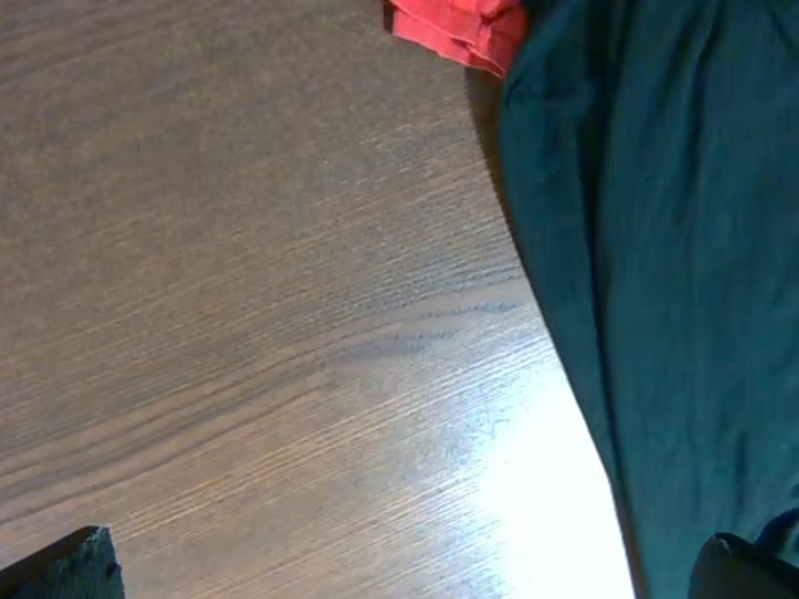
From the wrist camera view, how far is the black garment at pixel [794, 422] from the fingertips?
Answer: Something like 32.4 cm.
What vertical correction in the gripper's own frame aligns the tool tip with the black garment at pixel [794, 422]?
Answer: Go 11.1 cm down.
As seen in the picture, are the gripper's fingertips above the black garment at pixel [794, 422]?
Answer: No.
